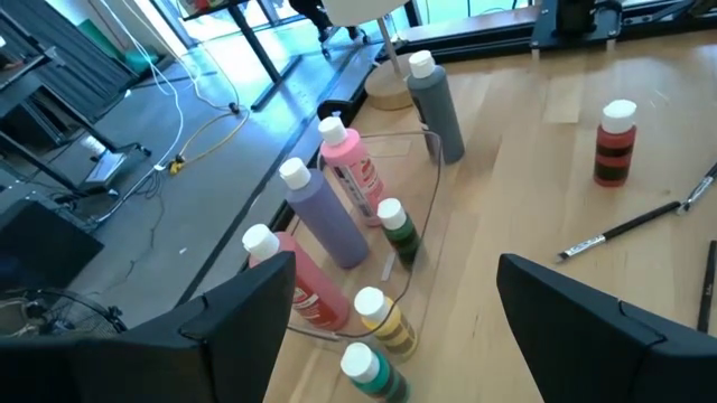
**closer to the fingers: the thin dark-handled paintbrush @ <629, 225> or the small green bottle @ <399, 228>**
the small green bottle

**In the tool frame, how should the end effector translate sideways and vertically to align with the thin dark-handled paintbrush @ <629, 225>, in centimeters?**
26.4 cm right, 9.1 cm down

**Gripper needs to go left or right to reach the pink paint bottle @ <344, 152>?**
left

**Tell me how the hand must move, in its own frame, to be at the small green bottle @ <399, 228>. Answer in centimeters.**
2.8 cm right, 9.8 cm down, 25.4 cm forward

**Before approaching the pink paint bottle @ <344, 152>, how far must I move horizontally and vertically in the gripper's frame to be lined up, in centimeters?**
3.1 cm left, 2.9 cm down

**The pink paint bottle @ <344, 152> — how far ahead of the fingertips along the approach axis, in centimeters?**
30.7 cm

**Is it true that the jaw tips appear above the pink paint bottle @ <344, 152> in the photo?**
no

